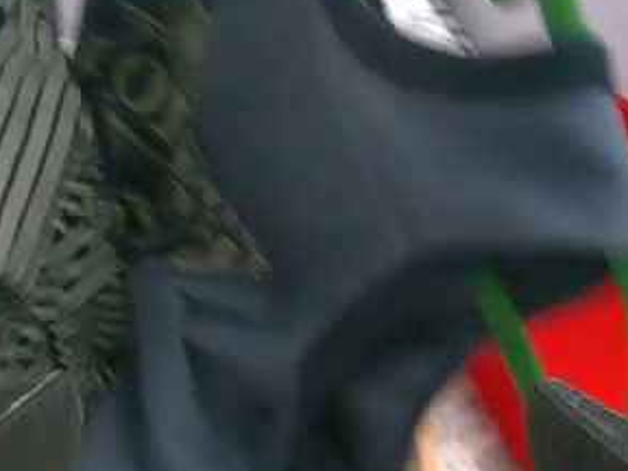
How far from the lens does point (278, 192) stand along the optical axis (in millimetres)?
370

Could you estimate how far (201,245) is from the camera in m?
0.451

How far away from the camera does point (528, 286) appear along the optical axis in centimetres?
24.4

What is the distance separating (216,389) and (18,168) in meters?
0.134

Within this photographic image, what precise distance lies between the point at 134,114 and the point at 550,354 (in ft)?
1.391

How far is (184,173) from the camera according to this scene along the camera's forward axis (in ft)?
1.400

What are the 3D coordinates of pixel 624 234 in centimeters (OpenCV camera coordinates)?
(7.6, 0.0, 21.0)

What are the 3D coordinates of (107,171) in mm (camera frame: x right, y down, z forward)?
(-120, -37, 501)

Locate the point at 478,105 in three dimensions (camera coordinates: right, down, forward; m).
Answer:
(0.045, -0.035, 0.238)

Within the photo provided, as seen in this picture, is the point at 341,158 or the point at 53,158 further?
the point at 53,158

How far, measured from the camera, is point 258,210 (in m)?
0.393

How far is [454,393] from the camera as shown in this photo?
66.8 centimetres

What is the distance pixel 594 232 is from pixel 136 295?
10.07 inches

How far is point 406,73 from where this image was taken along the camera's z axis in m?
0.264

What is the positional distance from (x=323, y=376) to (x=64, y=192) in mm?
138

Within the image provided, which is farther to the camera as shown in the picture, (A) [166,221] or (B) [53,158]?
(A) [166,221]

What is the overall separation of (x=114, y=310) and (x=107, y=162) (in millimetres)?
96

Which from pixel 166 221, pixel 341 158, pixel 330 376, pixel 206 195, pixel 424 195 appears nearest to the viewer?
pixel 424 195

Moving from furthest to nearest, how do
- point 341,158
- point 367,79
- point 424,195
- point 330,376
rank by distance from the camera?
point 330,376 > point 341,158 > point 367,79 > point 424,195

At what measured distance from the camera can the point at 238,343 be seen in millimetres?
381

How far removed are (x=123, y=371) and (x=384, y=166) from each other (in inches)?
9.08

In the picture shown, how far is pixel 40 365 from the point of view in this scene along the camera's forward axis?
1.375 feet
